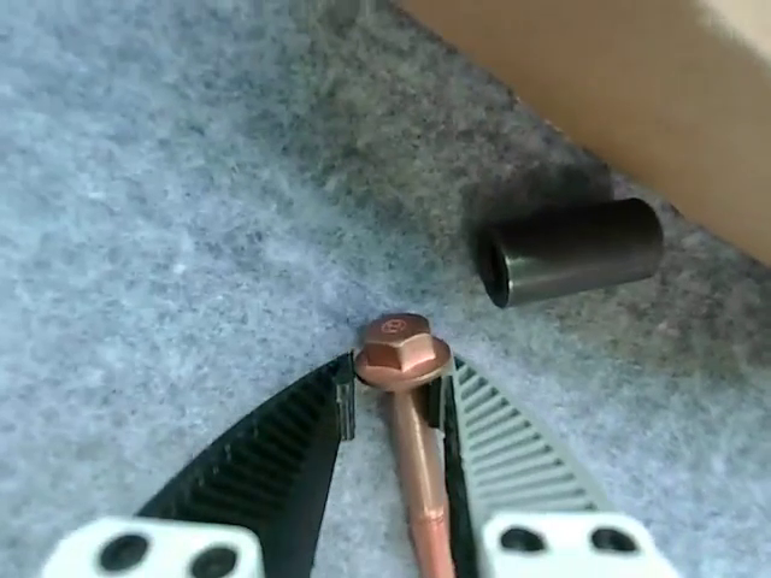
Quick one: in the image, is the black sleeve at (570, 251) right of the copper bolt at (405, 357) or left of it? Right.
quick one: in the image, would the black sleeve at (570, 251) go down or up to get to the copper bolt at (405, 357)? Down.
Given a maximum jaw aperture of 4 cm, is the black sleeve at (570, 251) narrow enough to be grasped between the jaws? Yes.
